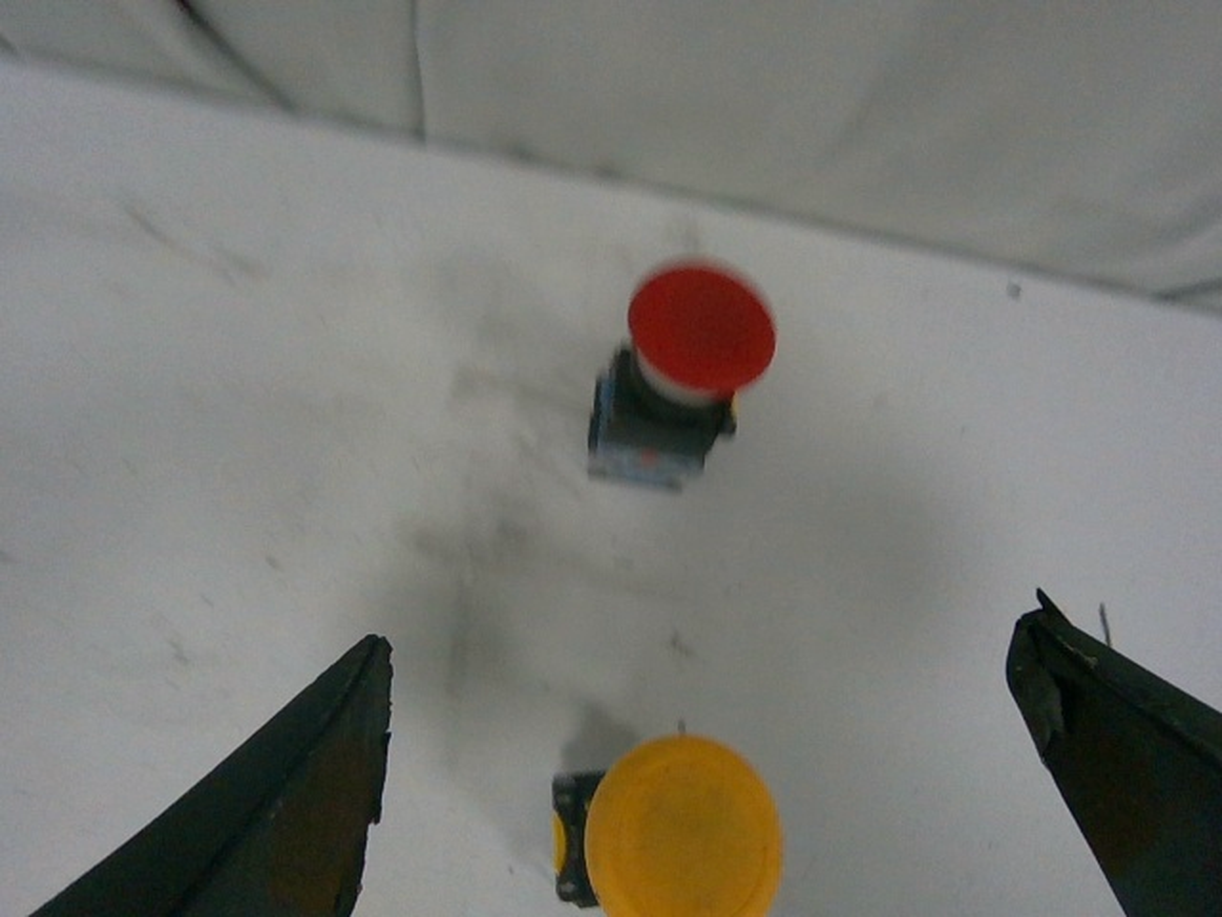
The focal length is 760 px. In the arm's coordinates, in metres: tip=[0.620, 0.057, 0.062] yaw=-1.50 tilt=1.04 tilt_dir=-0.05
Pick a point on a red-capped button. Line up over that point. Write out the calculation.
Red-capped button: pixel (701, 331)
Where the gripper would land: (548, 762)
Error right in the picture ≈ 0.022 m
Error up in the picture ≈ 0.089 m
Picture right, in the arm's axes = (cos(yaw), sin(yaw)) = (cos(-1.50), sin(-1.50)) = (0.071, -0.997)
Picture up, in the arm's axes = (-sin(yaw), cos(yaw)) = (0.997, 0.071)
Move = error right · picture right + error up · picture up = 0.022 · (0.071, -0.997) + 0.089 · (0.997, 0.071) = (0.090, -0.016) m
New position = tip + move = (0.620, 0.057) + (0.090, -0.016) = (0.710, 0.041) m
Distance to move = √(0.090² + (-0.016)²) = 0.091 m
Lined up before the move (within 0.02 m)? 0.091 ≥ 0.02, so no
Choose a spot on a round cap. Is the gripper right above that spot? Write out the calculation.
Round cap: pixel (682, 828)
Where the gripper would land: (548, 762)
Error right in the picture ≈ 0.017 m
Error up in the picture ≈ -0.020 m
Picture right, in the arm's axes = (cos(yaw), sin(yaw)) = (cos(-1.50), sin(-1.50)) = (0.071, -0.997)
Picture up, in the arm's axes = (-sin(yaw), cos(yaw)) = (0.997, 0.071)
Move = error right · picture right + error up · picture up = 0.017 · (0.071, -0.997) + (-0.020) · (0.997, 0.071) = (-0.019, -0.018) m
New position = tip + move = (0.620, 0.057) + (-0.019, -0.018) = (0.601, 0.039) m
Distance to move = √((-0.019)² + (-0.018)²) = 0.026 m
Lined up (within 0.02 m)? 0.026 ≥ 0.02, so no
